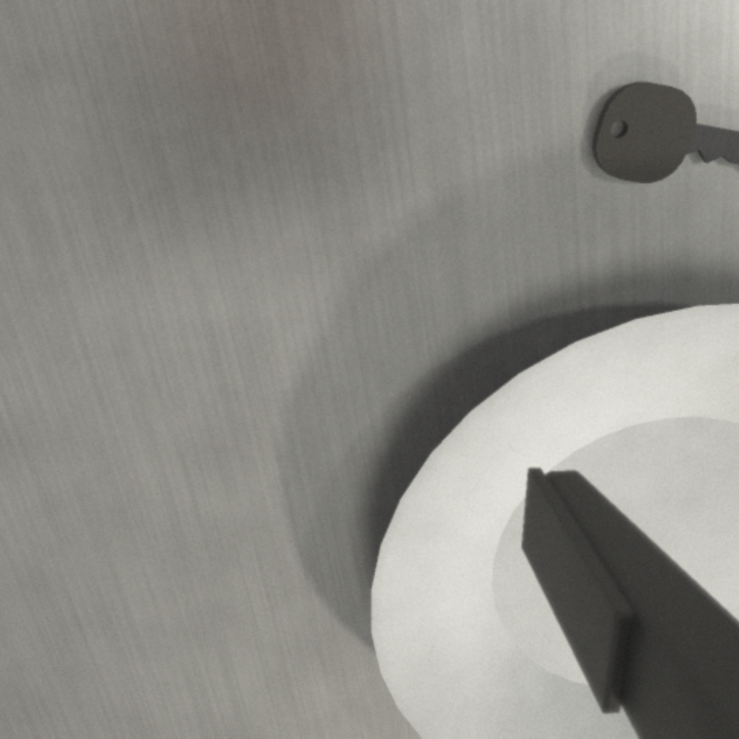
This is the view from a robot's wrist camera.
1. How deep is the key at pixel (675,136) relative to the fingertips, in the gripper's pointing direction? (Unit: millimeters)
~85 millimeters
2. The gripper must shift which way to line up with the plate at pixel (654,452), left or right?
right
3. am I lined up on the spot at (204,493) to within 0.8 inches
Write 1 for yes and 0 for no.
0
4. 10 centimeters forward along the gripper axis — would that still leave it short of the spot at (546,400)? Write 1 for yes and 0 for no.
0
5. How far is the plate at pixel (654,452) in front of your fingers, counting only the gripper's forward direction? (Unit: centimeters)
~9.0 centimeters
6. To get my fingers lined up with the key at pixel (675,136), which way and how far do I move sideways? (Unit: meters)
right: 0.099 meters
